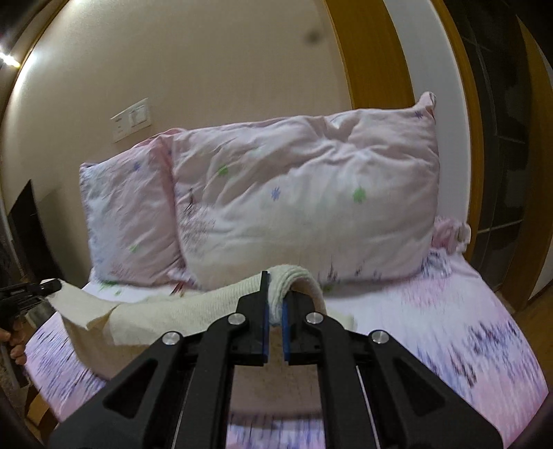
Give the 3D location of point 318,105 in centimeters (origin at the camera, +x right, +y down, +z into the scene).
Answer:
(9.7, -27.2, 41.6)

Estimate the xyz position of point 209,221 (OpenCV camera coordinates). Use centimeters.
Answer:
(-12.8, -0.9, 40.0)

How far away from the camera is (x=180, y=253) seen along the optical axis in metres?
0.510

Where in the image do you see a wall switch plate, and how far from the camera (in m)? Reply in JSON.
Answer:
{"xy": [131, 119], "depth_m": 0.460}

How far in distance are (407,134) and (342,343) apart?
14.24 inches

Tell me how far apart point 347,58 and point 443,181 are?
1.280 ft

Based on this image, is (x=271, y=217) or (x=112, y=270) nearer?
(x=271, y=217)

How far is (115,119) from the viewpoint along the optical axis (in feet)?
1.517

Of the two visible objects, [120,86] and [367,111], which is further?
[120,86]

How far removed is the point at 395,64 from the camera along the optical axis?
1.083ft

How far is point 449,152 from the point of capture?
1.292 feet

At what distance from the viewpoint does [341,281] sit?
0.412 meters

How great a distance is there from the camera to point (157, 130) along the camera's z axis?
470mm

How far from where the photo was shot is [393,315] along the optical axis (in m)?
0.308

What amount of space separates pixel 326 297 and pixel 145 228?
1.462ft

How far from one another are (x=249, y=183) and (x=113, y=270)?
49.6 cm

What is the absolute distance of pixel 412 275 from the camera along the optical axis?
1.263ft

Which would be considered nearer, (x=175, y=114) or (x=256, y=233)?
(x=256, y=233)

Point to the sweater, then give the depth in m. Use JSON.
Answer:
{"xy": [156, 311], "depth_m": 0.135}
